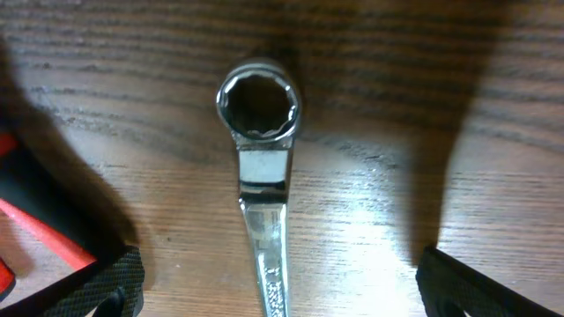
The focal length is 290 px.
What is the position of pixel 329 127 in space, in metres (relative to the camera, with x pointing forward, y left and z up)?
(0.073, -0.013, 0.008)

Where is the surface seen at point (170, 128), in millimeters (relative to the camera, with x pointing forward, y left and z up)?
(76, 29, 8)

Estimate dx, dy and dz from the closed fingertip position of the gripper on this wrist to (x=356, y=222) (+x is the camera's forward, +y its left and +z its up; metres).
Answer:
(-0.005, -0.025, 0.014)

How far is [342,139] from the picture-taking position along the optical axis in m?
0.074

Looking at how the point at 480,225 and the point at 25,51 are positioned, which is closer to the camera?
the point at 25,51

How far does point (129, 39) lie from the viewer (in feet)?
0.210

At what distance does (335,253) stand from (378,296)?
31mm

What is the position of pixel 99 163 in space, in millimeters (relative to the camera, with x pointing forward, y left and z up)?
(84, 53, -2)

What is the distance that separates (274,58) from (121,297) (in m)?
0.081

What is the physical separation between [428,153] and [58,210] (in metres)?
0.109

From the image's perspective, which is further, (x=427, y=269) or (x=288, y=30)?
(x=427, y=269)

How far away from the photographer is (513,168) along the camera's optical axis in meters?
0.076

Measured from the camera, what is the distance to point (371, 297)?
11.2 cm

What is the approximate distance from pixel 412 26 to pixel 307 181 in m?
0.046

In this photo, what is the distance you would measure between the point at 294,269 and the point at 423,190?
5.4cm

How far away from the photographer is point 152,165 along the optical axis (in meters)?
0.083

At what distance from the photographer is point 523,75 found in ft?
0.205

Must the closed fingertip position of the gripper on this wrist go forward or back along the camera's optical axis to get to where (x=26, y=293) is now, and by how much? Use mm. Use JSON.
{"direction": "forward", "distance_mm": 34}

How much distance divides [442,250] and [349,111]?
62 mm

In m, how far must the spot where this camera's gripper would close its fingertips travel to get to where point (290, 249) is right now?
0.007

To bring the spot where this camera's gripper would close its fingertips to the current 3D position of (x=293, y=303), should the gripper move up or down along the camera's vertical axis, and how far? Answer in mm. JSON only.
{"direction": "down", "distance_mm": 26}

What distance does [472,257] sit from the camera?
0.314 ft

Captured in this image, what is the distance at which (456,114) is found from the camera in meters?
0.068

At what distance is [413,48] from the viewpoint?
61 millimetres
